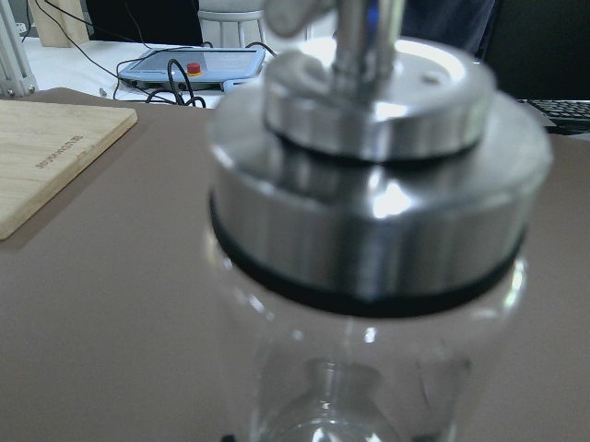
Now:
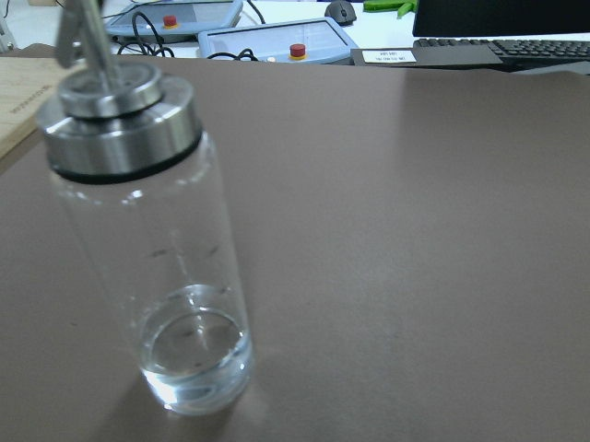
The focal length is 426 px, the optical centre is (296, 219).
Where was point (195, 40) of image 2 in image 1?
[219, 89]
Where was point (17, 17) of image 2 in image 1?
[29, 58]
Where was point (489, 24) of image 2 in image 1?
[557, 86]
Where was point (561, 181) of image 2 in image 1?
out of view
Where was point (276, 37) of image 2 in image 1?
hidden
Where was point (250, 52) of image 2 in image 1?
hidden
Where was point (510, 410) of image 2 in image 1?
out of view
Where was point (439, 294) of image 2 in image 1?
out of view
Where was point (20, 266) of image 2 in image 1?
[55, 377]
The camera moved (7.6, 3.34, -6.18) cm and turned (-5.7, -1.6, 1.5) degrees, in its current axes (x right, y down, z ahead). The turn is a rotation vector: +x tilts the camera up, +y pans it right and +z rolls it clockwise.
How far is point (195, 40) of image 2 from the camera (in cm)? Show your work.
Match in image 1: (219, 89)
Lens distortion: small
Corrected for the turn = (219, 89) rotated by (5.7, 1.6, -1.5) degrees = (225, 44)
Parallax in x = 225 − 195 = 30 px
Pixels from centre = 225 − 296 = -71 px
Depth = (focal length × move right − pixels from centre × move ahead) ÷ parallax = (426 × 7.6 − (-71) × (-6.18)) ÷ 30 = (3237.6 − 438.78) ÷ 30 = 2798.82 ÷ 30 = 93.3 cm
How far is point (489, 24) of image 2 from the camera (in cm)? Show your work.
Match in image 1: (557, 86)
Lens distortion: small
Corrected for the turn = (557, 86) rotated by (5.7, 1.6, -1.5) degrees = (580, 27)
Parallax in x = 580 − 489 = 91 px
Pixels from centre = 580 − 296 = 284 px
Depth = (focal length × move right − pixels from centre × move ahead) ÷ parallax = (426 × 7.6 − 284 × (-6.18)) ÷ 91 = (3237.6 − (-1755.12)) ÷ 91 = 4992.72 ÷ 91 = 54.9 cm
